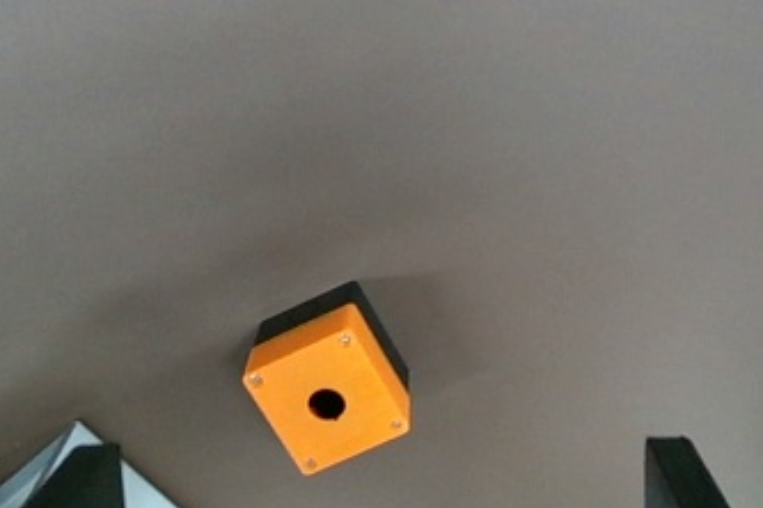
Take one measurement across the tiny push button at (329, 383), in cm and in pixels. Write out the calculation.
Real size ≈ 9.5 cm
Edge pixels: (295, 309), (361, 452)
Size in the image = √((361 - 295)² + (452 - 309)²) = 157 px
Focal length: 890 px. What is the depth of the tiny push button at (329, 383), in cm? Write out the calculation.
Depth = focal length · real size / size in the image = 890 · 9.5 / 157 = 53.9 cm
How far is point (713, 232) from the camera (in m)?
0.561
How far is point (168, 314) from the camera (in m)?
0.565
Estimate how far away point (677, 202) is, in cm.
55.4
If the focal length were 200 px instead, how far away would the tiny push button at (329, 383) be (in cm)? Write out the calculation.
Depth = focal length · real size / size in the image = 200 · 9.5 / 157 = 12.1 cm
